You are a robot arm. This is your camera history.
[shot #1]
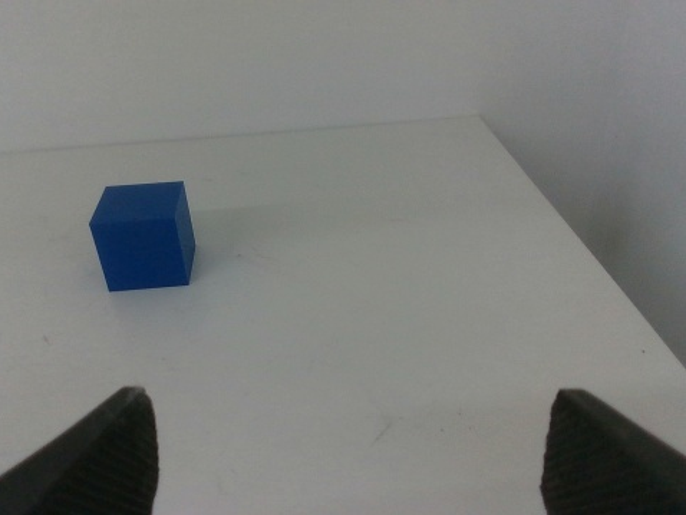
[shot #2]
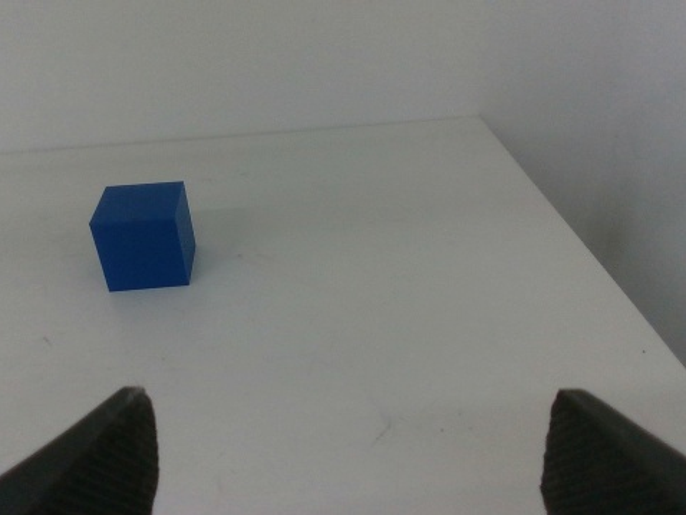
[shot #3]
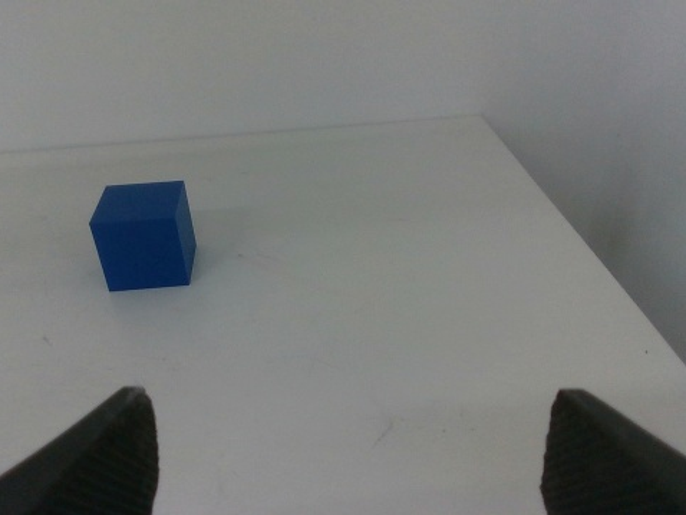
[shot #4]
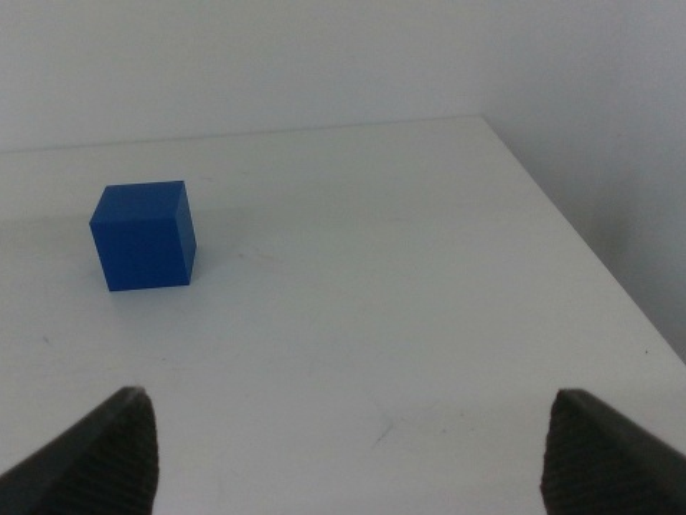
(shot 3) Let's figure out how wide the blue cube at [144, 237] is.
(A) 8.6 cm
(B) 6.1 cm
B
